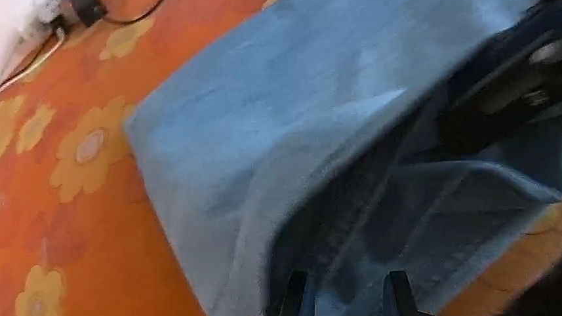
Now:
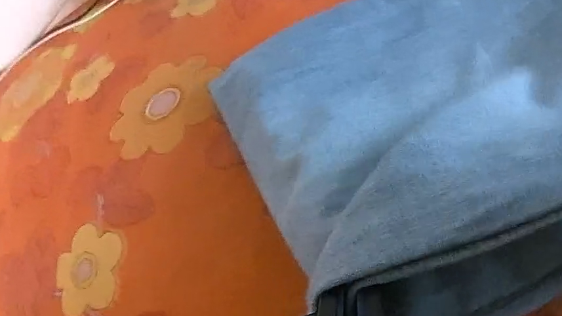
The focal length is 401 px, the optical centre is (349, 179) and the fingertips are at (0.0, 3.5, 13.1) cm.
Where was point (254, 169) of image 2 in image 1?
[154, 200]
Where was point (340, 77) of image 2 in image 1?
[228, 100]
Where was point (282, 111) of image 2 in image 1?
[173, 142]
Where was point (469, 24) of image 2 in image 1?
[356, 26]
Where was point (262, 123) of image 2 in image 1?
[156, 156]
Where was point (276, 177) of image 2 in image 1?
[169, 205]
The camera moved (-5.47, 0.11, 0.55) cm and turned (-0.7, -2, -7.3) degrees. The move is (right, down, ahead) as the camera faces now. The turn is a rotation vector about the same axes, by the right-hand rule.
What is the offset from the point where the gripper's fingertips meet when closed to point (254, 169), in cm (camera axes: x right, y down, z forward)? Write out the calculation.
Same point in image 1: (154, 200)
Lens distortion: too large to triangulate
Depth by eye: about 20.9 cm
Right of the camera = (x - centre x) * depth / focal length = (254 - 349) * 20.9 / 401 = -5.0 cm
Down from the camera = (y - centre y) * depth / focal length = (169 - 179) * 20.9 / 401 = -0.5 cm
Offset = (right, down, depth) - fingertips = (-5.0, -0.5, 20.9) - (0.0, 3.5, 13.1) = (-5.0, -4.0, 7.8) cm
Would closing now pinch that exact spot? no
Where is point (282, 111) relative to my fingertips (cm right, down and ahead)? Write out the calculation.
Same point in image 1: (173, 142)
Lens distortion: too large to triangulate
Depth by eye: about 21.6 cm
Right of the camera = (x - centre x) * depth / focal length = (282 - 349) * 21.6 / 401 = -3.6 cm
Down from the camera = (y - centre y) * depth / focal length = (111 - 179) * 21.6 / 401 = -3.7 cm
Offset = (right, down, depth) - fingertips = (-3.6, -3.7, 21.6) - (0.0, 3.5, 13.1) = (-3.6, -7.2, 8.5) cm
Would closing now pinch that exact spot? no
